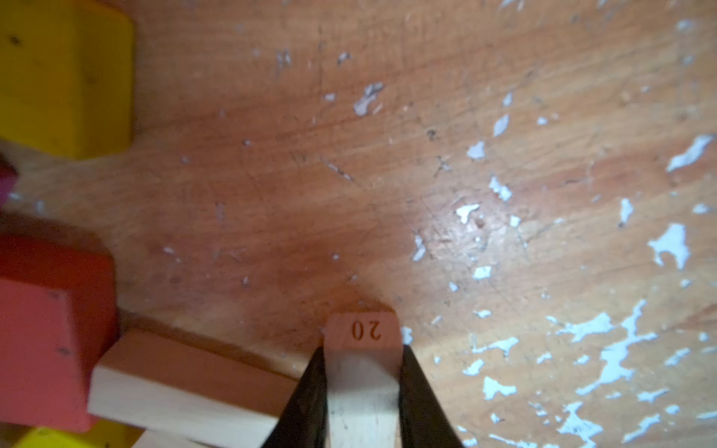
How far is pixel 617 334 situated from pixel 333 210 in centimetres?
11.8

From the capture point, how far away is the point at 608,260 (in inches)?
3.29

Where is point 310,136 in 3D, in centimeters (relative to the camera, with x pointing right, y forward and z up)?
(-1.3, 6.5, 2.0)

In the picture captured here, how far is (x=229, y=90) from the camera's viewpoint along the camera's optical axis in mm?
61

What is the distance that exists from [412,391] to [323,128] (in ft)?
0.238

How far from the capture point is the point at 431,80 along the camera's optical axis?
0.062m

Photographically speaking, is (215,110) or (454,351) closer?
(215,110)

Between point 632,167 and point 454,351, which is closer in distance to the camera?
point 632,167

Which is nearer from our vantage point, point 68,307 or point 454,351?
point 68,307

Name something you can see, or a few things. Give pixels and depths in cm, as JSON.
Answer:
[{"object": "pale block", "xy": [363, 331], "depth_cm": 8.3}]

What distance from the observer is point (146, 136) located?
6.4 cm

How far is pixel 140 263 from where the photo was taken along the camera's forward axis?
78 millimetres

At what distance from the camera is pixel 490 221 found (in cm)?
7.7

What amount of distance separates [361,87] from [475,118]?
3.0cm

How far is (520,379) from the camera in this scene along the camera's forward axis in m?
0.105

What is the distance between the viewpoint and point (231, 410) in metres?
0.085

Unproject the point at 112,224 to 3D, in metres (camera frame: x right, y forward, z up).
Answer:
(-0.073, 0.073, -0.002)

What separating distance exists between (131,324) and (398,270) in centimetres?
9.5
